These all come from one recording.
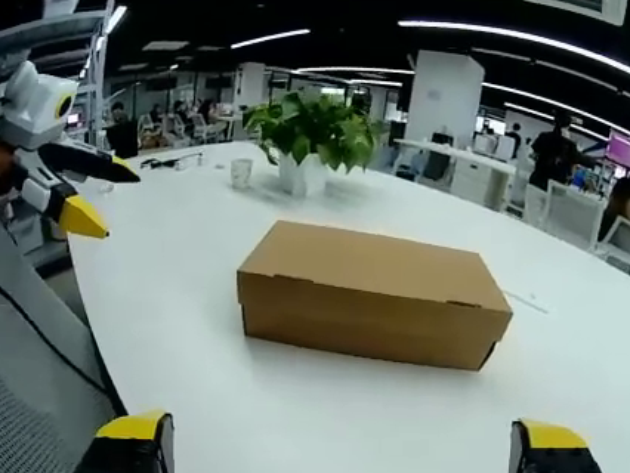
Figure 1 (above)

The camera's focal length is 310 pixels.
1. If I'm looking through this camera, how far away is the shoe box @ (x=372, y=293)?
approx. 29.6cm
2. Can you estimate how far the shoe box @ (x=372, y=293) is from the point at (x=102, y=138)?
approx. 101.1cm
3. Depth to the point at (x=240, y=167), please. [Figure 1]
approx. 91.1cm
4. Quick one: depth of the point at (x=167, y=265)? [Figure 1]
approx. 49.0cm
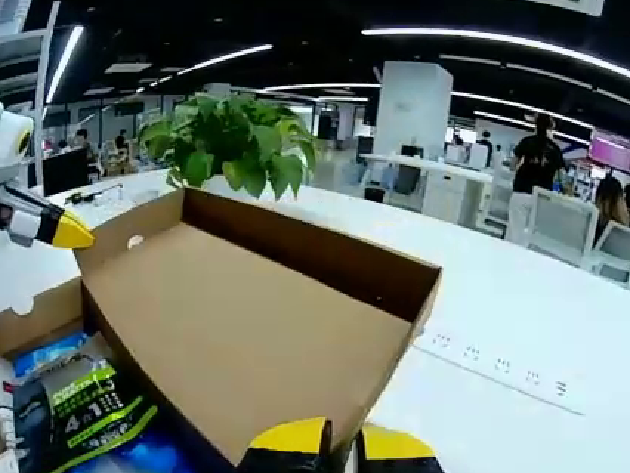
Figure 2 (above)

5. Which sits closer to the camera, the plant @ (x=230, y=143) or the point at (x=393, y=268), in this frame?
the point at (x=393, y=268)
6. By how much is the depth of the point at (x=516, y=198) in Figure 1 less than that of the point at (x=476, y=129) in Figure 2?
291.0cm
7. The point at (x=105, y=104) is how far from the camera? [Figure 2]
approx. 508.1cm
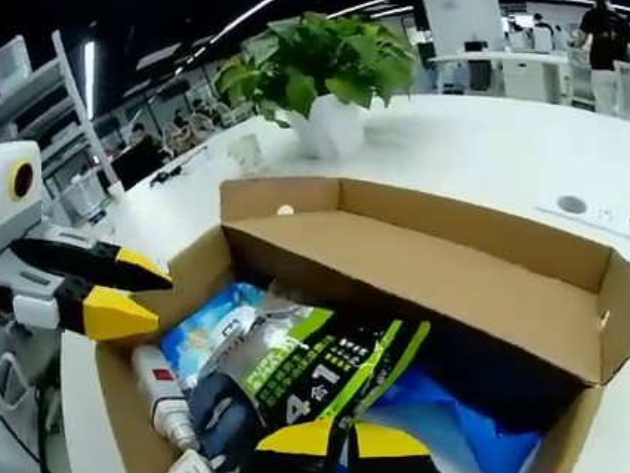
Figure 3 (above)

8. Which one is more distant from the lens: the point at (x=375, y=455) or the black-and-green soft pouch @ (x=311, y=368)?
the black-and-green soft pouch @ (x=311, y=368)
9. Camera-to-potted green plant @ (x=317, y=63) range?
approx. 47.7cm
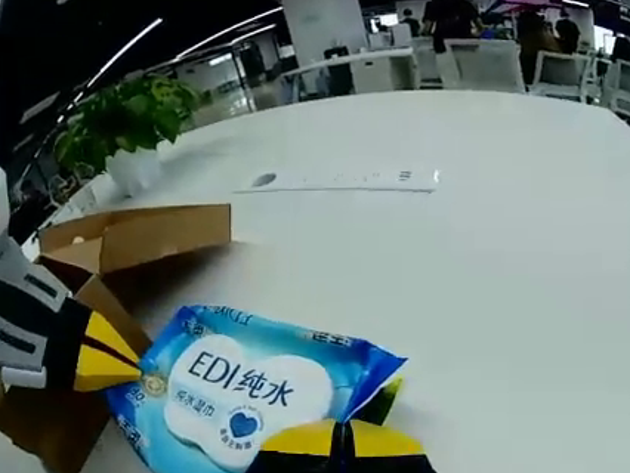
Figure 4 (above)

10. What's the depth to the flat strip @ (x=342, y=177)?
approx. 41.2cm
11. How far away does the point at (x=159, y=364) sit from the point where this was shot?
approx. 17.9cm
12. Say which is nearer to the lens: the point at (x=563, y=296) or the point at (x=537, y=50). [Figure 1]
the point at (x=563, y=296)
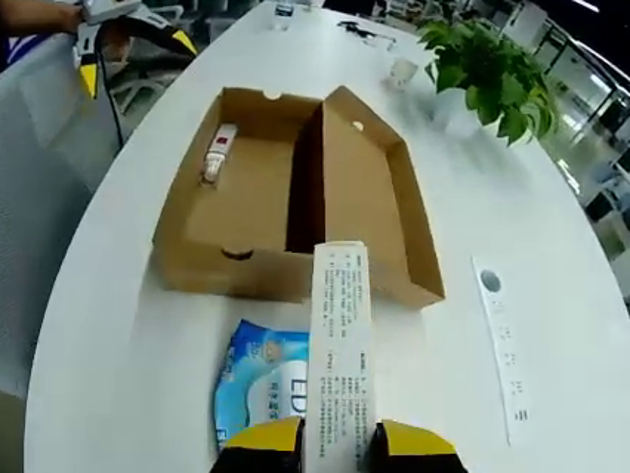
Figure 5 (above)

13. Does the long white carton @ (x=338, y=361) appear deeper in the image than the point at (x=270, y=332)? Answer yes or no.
no
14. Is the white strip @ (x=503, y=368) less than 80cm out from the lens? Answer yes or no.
yes
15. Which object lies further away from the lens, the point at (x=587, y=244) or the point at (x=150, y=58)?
the point at (x=150, y=58)
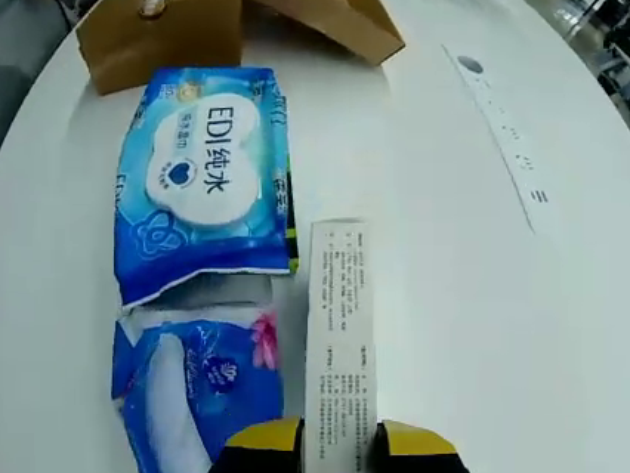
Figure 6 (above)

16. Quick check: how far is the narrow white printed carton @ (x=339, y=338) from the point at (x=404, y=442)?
approx. 5.2cm
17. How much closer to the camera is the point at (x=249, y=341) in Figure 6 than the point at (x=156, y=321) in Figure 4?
13.9cm
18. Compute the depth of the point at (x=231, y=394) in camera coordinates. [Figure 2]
approx. 14.5cm
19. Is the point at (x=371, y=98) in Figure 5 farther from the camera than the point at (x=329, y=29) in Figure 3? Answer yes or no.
yes
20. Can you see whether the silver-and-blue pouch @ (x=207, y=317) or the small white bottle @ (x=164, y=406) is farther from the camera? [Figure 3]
the silver-and-blue pouch
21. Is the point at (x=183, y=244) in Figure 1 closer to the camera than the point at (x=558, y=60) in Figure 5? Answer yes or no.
yes
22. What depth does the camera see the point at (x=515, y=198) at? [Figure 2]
approx. 221.8cm
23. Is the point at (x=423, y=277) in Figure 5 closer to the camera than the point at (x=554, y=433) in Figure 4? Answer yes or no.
no
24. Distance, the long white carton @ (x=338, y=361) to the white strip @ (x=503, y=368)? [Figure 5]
approx. 35.3cm
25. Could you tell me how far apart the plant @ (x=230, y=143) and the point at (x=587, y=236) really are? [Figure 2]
approx. 187.8cm
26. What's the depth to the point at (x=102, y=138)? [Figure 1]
approx. 83.0cm
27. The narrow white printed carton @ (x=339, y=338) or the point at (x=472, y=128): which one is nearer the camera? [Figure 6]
the narrow white printed carton @ (x=339, y=338)
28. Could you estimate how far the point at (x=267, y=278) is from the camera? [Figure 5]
approx. 28.9cm
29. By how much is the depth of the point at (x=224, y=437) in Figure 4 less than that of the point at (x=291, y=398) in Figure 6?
4.1cm
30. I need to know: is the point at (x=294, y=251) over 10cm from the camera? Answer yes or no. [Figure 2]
yes
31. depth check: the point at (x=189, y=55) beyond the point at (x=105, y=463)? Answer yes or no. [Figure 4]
yes
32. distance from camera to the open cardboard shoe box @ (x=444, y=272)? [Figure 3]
approx. 17.7cm
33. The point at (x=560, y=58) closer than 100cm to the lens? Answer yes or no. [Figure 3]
no
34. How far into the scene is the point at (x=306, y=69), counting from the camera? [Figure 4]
approx. 338.2cm
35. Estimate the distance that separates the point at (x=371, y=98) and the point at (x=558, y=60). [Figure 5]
approx. 637.8cm
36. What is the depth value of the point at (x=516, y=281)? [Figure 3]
approx. 17.5cm
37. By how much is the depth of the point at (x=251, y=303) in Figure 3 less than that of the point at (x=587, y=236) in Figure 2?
104.5cm
